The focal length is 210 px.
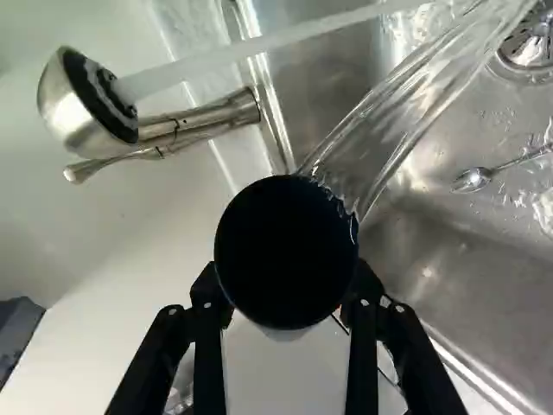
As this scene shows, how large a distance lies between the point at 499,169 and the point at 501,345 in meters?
0.224

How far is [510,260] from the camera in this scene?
26.8cm

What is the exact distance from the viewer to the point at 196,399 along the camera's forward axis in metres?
0.080

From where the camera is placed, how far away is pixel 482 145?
0.284 metres

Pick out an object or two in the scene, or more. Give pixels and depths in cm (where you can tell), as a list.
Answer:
- drain (527, 42)
- spoon (473, 180): 31.0 cm
- dark round cup (287, 252)

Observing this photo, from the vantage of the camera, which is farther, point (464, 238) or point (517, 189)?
point (464, 238)

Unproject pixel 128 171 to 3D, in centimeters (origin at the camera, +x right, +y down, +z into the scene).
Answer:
(-28.3, -8.1, 37.3)

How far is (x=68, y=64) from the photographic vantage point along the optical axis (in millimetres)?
84

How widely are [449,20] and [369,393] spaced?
0.395m

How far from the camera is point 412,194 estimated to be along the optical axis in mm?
396

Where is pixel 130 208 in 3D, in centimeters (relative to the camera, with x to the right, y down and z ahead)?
(-29.6, -1.4, 39.6)

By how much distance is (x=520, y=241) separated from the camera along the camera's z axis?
0.910ft

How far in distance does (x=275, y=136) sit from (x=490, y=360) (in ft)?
1.275

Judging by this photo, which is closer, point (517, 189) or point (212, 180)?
point (517, 189)

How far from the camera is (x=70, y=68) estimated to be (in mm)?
84

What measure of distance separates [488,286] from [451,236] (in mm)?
91

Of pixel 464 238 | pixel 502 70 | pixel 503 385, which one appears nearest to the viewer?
pixel 503 385

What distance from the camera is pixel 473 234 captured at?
1.034 feet
